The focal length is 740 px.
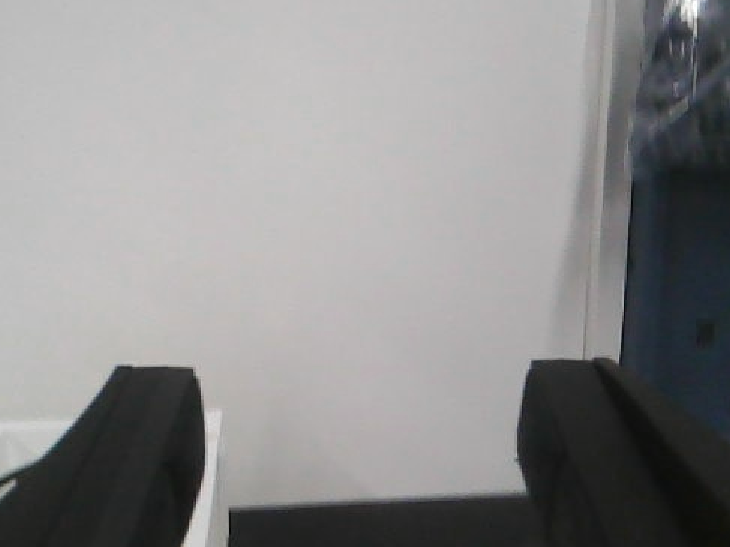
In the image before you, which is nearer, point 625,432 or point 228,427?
point 625,432

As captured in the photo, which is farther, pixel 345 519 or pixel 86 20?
pixel 345 519

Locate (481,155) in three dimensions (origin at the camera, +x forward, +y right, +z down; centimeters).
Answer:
(56.8, 9.0, -9.1)

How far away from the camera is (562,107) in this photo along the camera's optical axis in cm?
56.4

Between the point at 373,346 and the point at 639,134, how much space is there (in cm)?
25.7

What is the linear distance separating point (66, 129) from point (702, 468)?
526mm

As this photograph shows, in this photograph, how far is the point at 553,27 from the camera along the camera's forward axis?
1.790ft

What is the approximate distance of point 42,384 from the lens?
0.580 meters

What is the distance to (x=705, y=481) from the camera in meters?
0.079

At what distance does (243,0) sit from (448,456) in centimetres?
39.6

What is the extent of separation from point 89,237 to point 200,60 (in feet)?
0.509

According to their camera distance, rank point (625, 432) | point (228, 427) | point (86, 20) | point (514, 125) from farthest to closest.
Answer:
point (228, 427) → point (514, 125) → point (86, 20) → point (625, 432)

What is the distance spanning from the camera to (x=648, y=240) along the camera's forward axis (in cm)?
56.7

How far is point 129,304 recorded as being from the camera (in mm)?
571

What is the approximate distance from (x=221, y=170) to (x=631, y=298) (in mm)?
330

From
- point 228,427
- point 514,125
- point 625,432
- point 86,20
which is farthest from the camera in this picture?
point 228,427

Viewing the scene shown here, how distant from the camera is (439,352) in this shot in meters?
0.610

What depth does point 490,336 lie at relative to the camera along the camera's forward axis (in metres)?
0.611

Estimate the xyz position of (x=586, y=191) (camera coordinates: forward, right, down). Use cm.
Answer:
(57.9, 17.3, -6.4)

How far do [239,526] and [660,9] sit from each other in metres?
0.489

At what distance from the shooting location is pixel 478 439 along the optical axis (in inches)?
24.92

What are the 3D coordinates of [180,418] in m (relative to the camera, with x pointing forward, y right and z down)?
(0.100, -0.024, 0.019)
